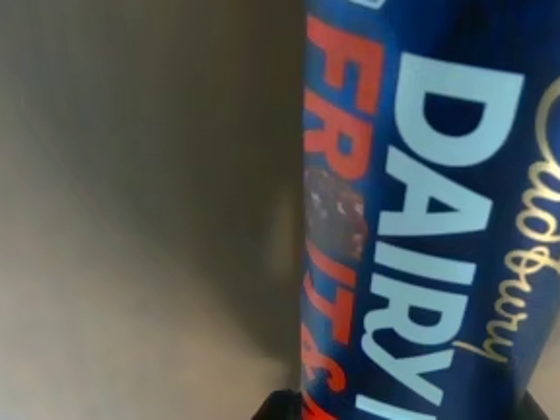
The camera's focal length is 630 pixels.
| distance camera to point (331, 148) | 60 millimeters |
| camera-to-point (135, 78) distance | 84 millimeters |
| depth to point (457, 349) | 65 millimeters |
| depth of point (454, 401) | 69 millimeters |
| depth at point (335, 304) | 69 millimeters |
